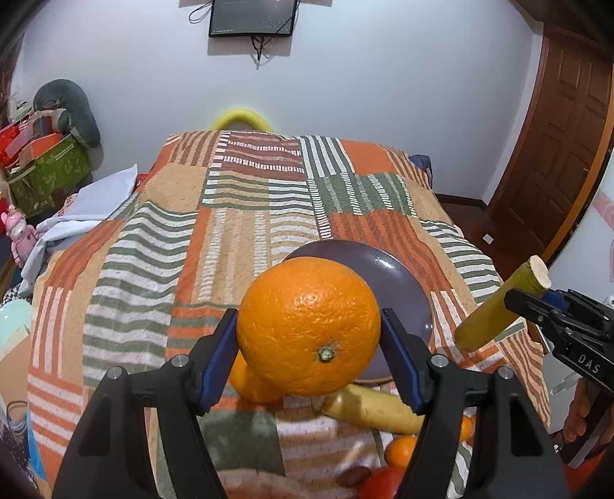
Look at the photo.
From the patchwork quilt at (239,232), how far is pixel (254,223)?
~3 cm
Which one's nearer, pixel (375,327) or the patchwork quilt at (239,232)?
pixel (375,327)
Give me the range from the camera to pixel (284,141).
~57 cm
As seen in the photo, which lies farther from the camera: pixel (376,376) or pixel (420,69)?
pixel (420,69)
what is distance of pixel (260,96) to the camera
~106 cm
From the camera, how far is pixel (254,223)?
~38 cm
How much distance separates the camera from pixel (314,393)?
~9 cm
